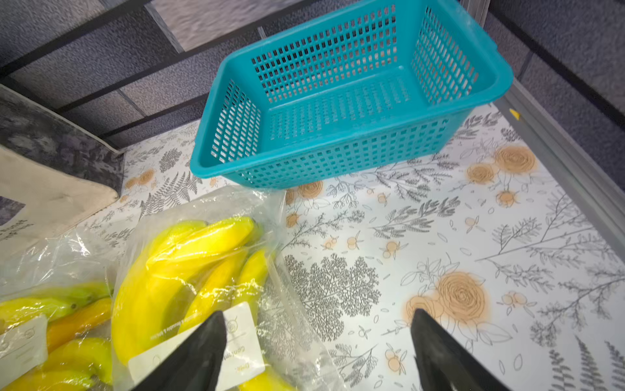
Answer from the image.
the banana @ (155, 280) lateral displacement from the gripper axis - Left by 6.4 inches
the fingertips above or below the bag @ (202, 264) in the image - Below
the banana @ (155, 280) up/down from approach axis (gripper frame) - Down by 3.1 inches
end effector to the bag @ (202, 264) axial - 4.5 inches
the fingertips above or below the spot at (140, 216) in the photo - Below
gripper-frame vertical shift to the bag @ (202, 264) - Down by 3.0 inches
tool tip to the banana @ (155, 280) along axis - 3.8 inches
